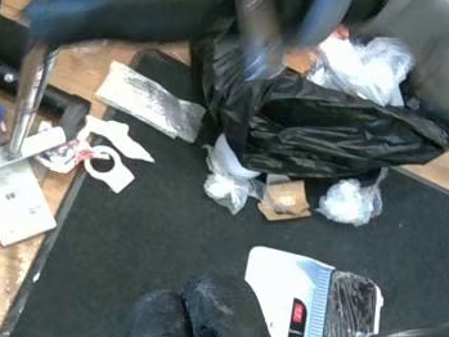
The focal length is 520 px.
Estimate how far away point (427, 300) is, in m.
1.001
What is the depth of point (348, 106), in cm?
86.4
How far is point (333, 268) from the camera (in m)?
0.906
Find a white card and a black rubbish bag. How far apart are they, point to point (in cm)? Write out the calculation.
White card: at (16, 205), depth ≈ 85.4 cm
Black rubbish bag: at (293, 127), depth ≈ 90.1 cm
Difference across the image ≈ 48.6 cm
Depth difference = 90.1 - 85.4 = 4.7 cm
Total distance = √(difference across the image² + depth difference²) = √(48.6² + 4.7²) = 48.8 cm
